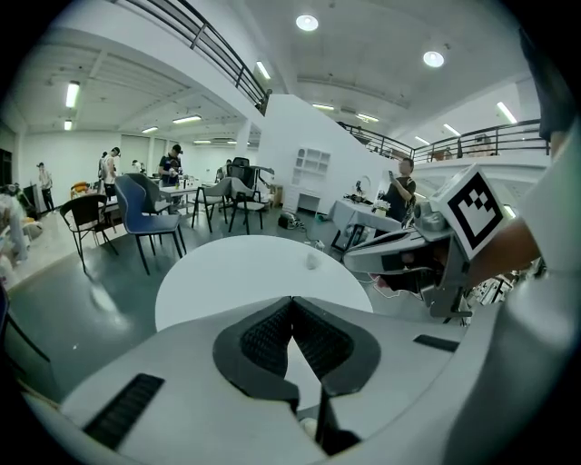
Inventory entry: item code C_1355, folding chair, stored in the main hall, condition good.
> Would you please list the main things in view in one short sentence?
In view are a black-tipped gripper, a round white table, several chairs, a black-and-white square marker, white shelves, railings, ceiling lights and a few people.
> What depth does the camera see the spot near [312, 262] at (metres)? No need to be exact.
0.4 m
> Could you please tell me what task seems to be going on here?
A gripper seems to be reaching toward a small pale object on a round white table.
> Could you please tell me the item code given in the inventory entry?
The item code is C_1355.
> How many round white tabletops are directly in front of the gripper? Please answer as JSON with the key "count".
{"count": 1}
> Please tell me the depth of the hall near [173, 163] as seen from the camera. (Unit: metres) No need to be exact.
2.2 m
